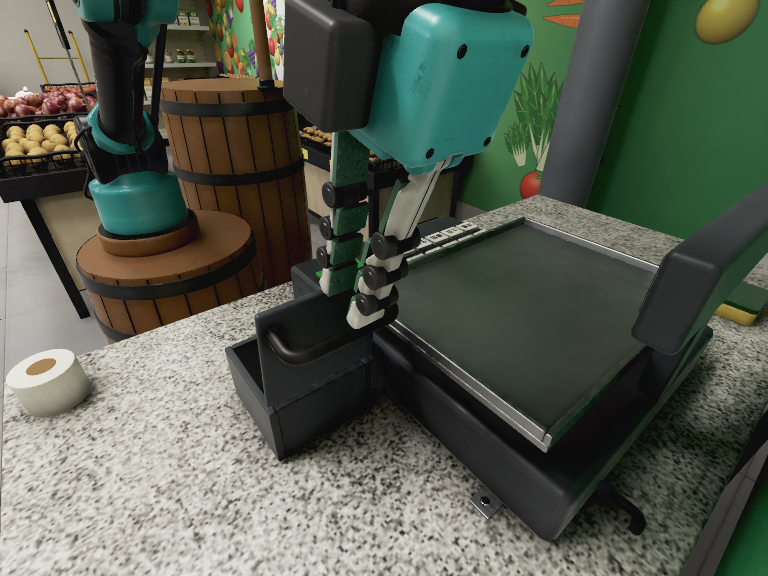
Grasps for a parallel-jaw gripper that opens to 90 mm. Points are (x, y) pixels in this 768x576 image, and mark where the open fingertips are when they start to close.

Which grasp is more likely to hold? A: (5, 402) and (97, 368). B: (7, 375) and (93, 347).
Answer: A

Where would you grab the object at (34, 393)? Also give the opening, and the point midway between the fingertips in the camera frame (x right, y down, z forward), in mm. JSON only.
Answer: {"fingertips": [[8, 408], [94, 366]], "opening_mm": 85, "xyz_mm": [-392, 117, 457]}

